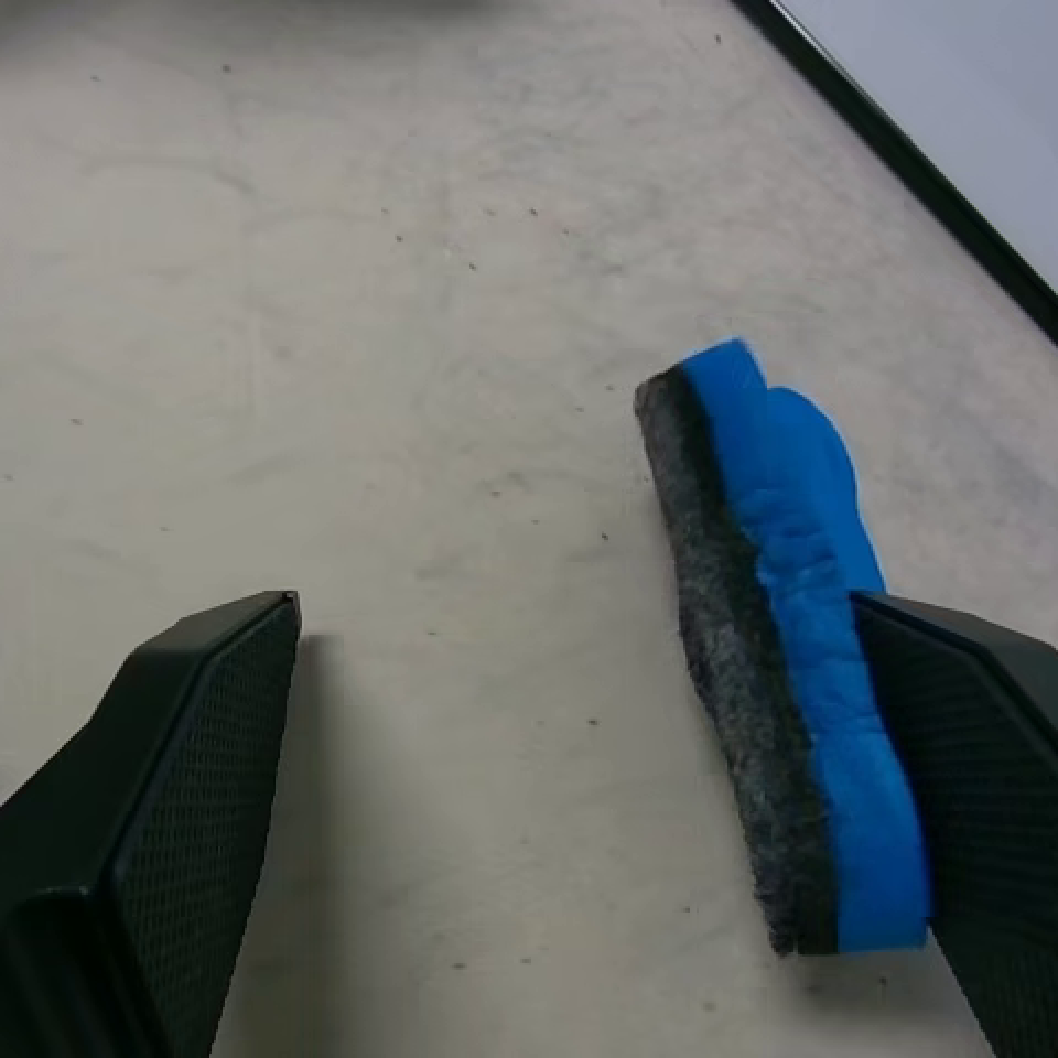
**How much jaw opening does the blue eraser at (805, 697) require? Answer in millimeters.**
20 millimeters

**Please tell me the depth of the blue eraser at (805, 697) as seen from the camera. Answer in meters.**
0.092 meters

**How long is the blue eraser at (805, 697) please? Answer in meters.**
0.072 meters

